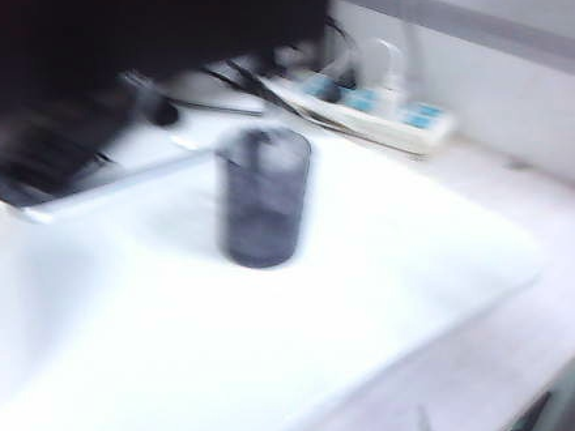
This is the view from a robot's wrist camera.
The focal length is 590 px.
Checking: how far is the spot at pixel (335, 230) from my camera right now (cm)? 55.5 cm.
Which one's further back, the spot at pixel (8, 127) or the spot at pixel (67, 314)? The spot at pixel (8, 127).
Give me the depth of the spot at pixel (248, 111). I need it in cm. 74.3 cm.
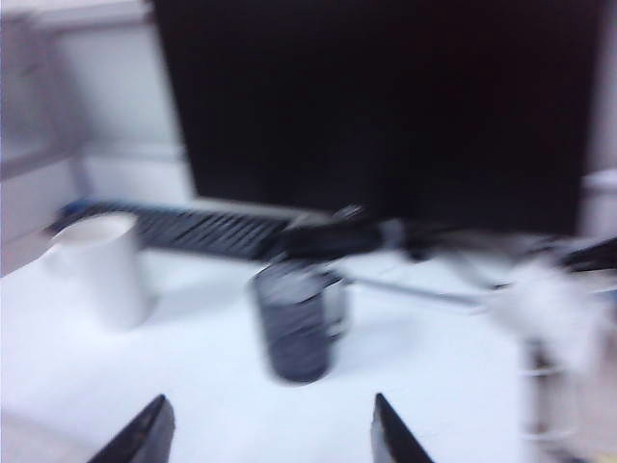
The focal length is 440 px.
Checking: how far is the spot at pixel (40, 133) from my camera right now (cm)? 98.6 cm.
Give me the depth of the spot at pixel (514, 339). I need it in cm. 47.2 cm.
